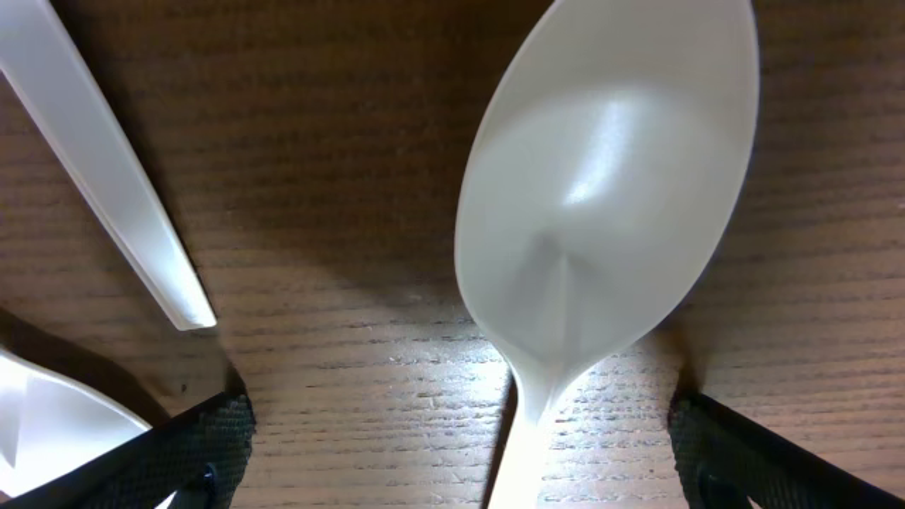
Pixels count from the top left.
To land the fingertips on the white handle at (43, 64), translate the gripper 6 cm to the left, 7 cm up and 0 cm back.
The Euclidean distance from the gripper fingertips to the white spoon at (608, 161) is 6 cm.
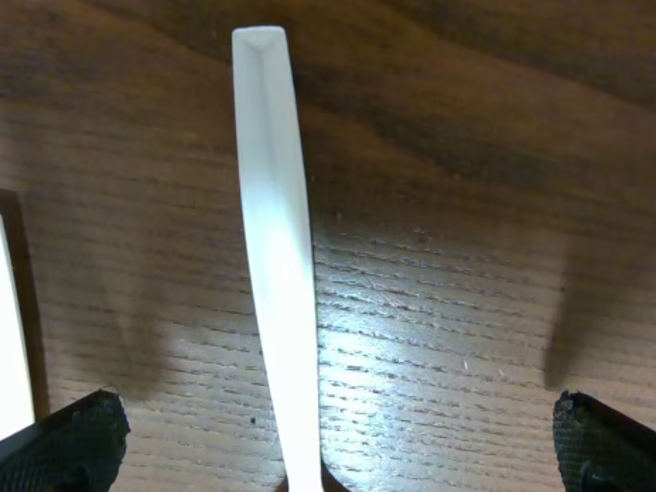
To land the fingertips on the white spoon at (269, 150), translate the gripper 1 cm to the left, 5 cm up and 1 cm forward.
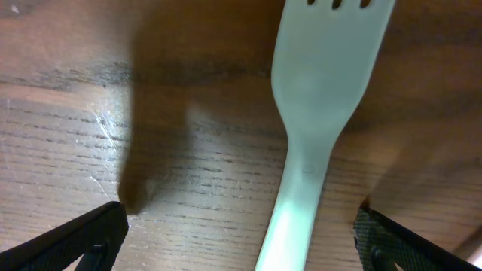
To land the fingertips on the white handle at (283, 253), translate the gripper 2 cm to the right, 2 cm down and 0 cm forward.
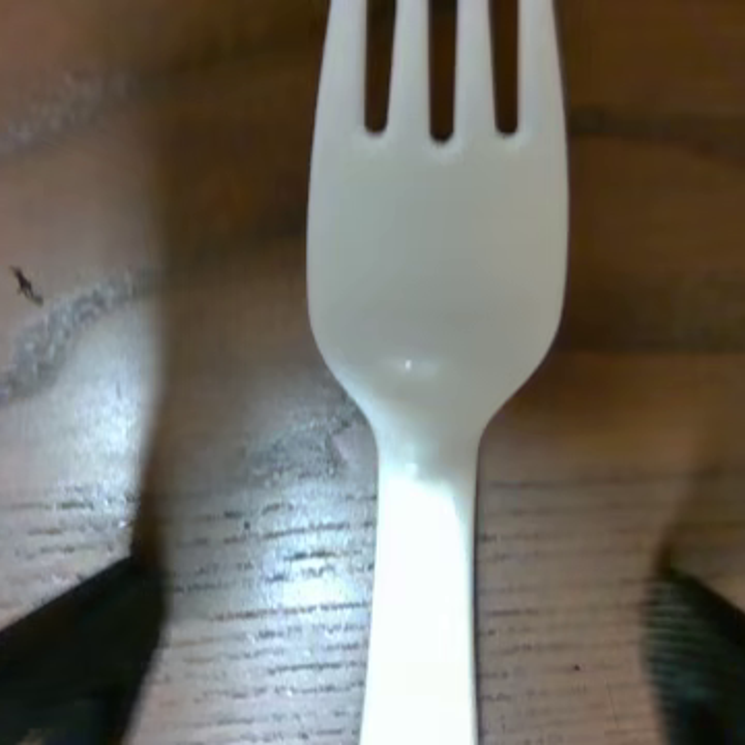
To land the fingertips on the fork, translate the gripper 0 cm to the right, 6 cm up and 0 cm back.
